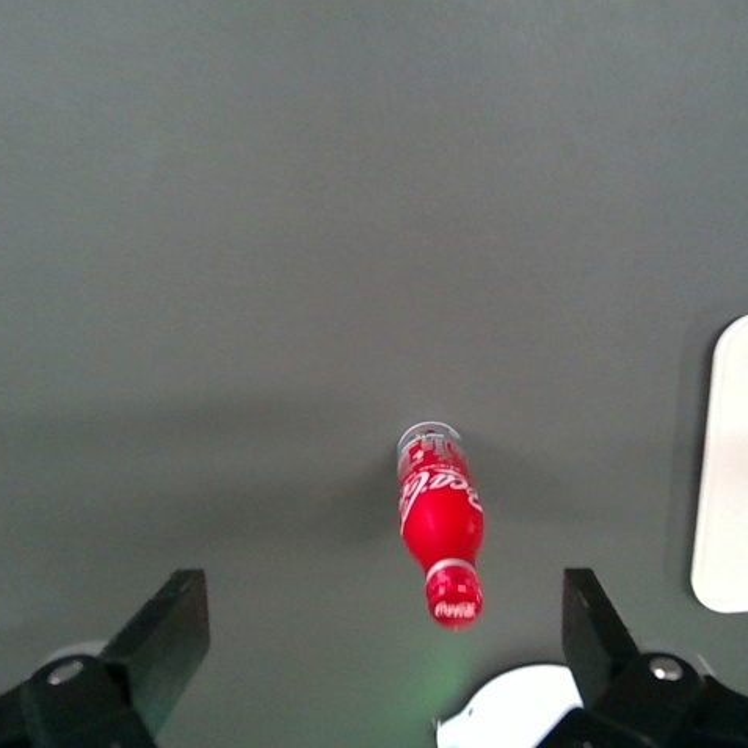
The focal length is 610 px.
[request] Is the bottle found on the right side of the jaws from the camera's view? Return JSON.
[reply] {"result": true}
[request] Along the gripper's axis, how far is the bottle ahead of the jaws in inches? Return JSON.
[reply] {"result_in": 6.8}
